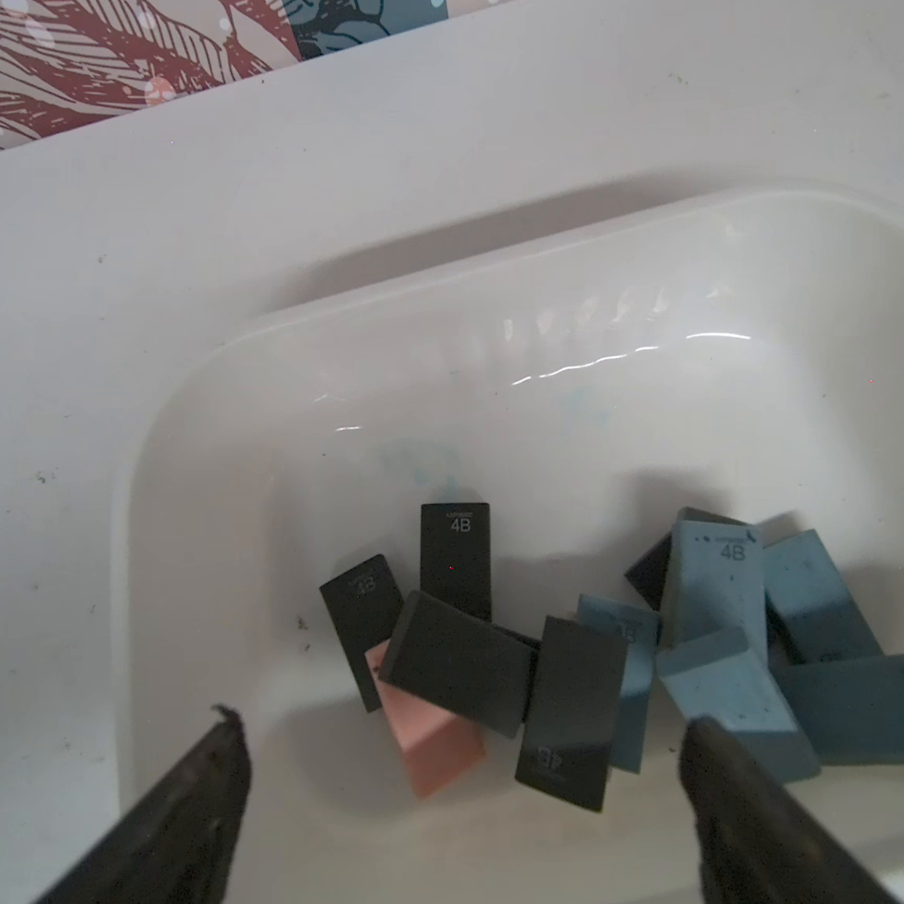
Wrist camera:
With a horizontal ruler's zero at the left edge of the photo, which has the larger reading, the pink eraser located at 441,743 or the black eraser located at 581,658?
the black eraser

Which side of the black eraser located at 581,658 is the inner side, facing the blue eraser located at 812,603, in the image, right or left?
right

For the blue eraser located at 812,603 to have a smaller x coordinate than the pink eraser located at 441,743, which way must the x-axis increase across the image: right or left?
left

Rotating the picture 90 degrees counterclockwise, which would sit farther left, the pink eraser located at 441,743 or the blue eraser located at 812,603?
the blue eraser

